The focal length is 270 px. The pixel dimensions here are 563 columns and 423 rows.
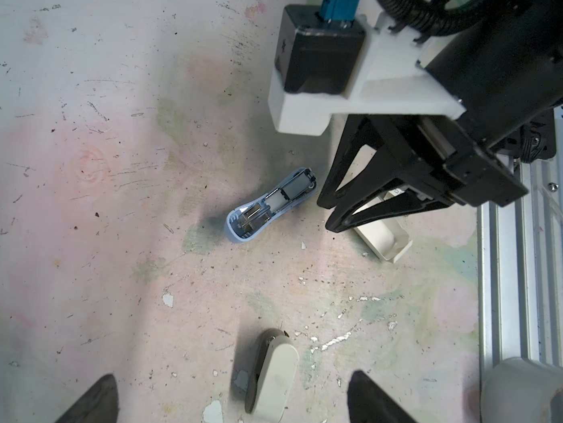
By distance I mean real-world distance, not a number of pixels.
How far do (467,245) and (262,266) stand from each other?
216 mm

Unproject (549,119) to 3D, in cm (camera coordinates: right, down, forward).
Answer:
(27.9, -9.0, 35.7)

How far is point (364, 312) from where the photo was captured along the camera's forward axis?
0.275m

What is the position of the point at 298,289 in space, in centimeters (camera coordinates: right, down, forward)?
(1.4, 7.0, 26.2)

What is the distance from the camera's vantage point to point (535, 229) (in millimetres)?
344

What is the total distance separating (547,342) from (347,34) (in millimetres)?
355

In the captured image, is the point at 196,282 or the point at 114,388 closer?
the point at 114,388

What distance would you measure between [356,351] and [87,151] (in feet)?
1.027

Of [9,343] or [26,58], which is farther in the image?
[26,58]

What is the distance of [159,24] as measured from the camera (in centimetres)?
28.5

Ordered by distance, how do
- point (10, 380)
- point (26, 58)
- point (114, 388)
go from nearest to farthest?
point (114, 388) → point (10, 380) → point (26, 58)

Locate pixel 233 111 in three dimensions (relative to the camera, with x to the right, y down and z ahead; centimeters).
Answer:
(-5.2, -9.6, 28.4)

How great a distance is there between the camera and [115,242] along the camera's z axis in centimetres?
22.6

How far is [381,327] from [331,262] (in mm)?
72

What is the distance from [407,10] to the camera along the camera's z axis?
0.125m

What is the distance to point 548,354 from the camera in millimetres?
313

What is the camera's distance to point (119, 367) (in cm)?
20.6

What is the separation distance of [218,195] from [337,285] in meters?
0.142

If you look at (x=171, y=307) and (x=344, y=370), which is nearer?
(x=171, y=307)

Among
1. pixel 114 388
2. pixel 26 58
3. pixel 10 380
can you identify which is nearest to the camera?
pixel 114 388

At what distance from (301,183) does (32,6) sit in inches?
13.00

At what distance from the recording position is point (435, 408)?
0.274 m

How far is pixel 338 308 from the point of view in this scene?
269 mm
